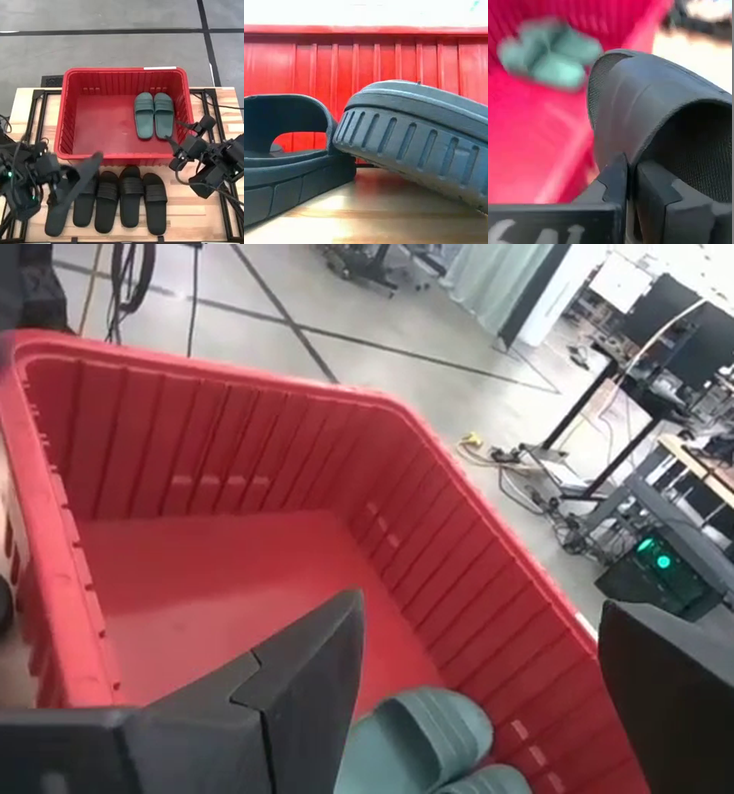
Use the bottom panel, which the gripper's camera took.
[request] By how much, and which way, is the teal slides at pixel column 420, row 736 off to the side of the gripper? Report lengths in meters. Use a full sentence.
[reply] The left/right gap between the gripper fingers and the teal slides at pixel column 420, row 736 measures 0.023 m left.
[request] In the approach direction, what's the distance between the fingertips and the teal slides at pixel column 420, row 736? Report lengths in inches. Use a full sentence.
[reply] Ignoring sideways offset, the teal slides at pixel column 420, row 736 is ahead of the fingertips along the gripper's pointing direction by 11.2 in.
